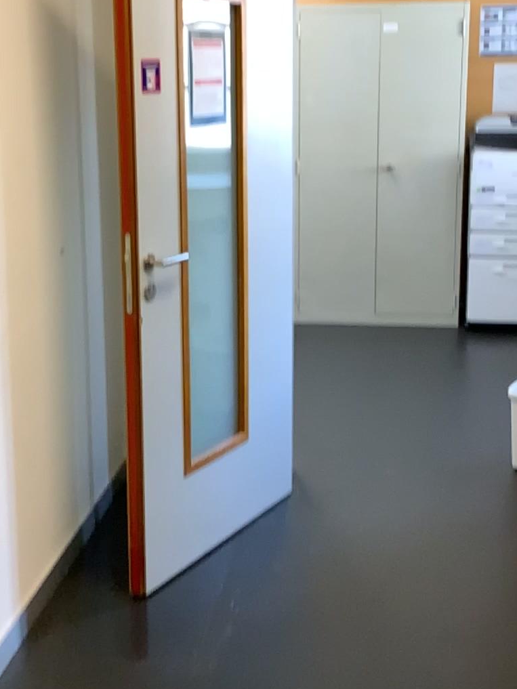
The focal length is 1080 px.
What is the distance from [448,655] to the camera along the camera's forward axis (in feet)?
9.71

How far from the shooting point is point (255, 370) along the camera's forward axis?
3797 mm

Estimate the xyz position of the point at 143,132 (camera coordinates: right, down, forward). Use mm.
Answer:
(-326, -602, 3039)

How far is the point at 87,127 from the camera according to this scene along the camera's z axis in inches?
134

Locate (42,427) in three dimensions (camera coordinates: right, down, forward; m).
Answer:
(-0.66, 0.25, 3.32)

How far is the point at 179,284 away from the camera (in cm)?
328

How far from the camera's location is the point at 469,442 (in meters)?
4.62

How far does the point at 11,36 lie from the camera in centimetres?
282

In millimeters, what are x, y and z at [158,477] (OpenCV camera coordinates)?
(-299, 399, 3297)

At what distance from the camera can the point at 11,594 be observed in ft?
10.1

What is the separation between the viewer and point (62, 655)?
9.83 ft

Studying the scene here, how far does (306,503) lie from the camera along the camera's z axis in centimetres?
397
